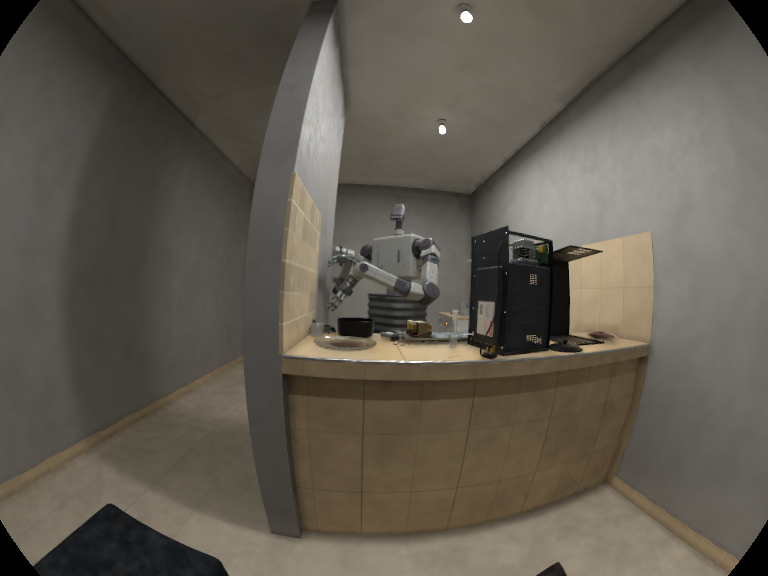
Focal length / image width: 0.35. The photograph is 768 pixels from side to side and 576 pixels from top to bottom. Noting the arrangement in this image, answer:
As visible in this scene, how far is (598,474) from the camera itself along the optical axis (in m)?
0.95

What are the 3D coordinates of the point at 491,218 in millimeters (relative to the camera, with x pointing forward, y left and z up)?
(3081, -1325, 857)

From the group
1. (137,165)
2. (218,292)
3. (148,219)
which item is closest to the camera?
(137,165)

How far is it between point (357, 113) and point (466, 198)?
2.31 meters

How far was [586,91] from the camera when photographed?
1194mm

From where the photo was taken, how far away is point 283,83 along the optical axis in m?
0.81

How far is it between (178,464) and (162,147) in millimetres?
2369

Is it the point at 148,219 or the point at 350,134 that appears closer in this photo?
the point at 148,219

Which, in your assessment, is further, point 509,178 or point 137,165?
point 509,178

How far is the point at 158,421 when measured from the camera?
1.42m

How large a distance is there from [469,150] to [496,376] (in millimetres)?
2482

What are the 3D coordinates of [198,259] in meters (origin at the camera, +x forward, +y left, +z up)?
(2.366, 1.946, 0.299)

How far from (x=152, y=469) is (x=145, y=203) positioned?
188.8 cm

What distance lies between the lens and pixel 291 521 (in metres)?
0.79

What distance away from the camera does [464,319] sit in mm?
2627

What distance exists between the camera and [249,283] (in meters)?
0.80

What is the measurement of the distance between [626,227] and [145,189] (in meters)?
3.33

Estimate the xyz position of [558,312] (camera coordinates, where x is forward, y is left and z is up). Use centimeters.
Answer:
(135.5, -102.3, -14.4)

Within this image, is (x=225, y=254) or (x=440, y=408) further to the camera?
(x=225, y=254)

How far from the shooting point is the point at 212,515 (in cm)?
77.7

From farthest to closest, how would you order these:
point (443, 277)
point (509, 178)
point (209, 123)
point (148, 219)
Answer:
point (443, 277) → point (509, 178) → point (209, 123) → point (148, 219)

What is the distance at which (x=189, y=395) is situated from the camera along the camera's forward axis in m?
2.04

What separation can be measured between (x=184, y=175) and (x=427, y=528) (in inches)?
124.97
